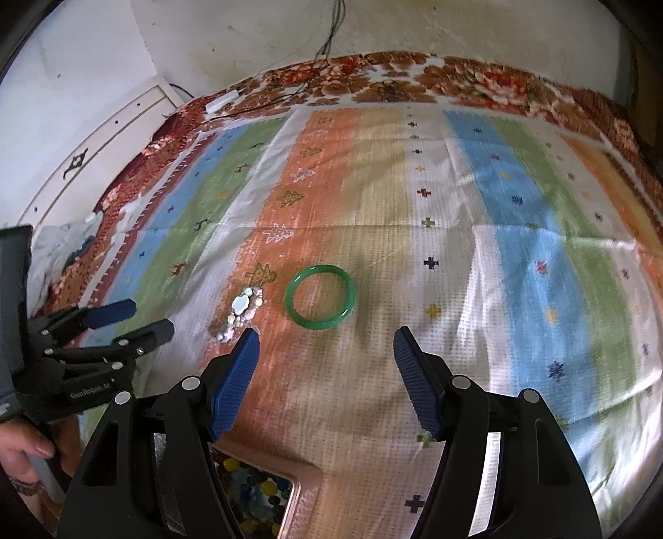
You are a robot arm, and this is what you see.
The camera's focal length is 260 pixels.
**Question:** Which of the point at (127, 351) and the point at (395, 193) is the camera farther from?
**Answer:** the point at (395, 193)

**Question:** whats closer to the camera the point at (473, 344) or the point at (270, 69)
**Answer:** the point at (473, 344)

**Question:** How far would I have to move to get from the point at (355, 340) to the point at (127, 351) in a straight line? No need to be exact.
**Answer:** 19 cm

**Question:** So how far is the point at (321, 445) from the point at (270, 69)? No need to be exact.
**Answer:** 115 cm

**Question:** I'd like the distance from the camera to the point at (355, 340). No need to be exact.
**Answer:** 23 cm

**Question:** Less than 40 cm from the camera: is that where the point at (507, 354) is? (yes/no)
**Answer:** yes

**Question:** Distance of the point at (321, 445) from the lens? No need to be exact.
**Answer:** 18 cm

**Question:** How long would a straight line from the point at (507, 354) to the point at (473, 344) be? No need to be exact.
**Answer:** 4 cm

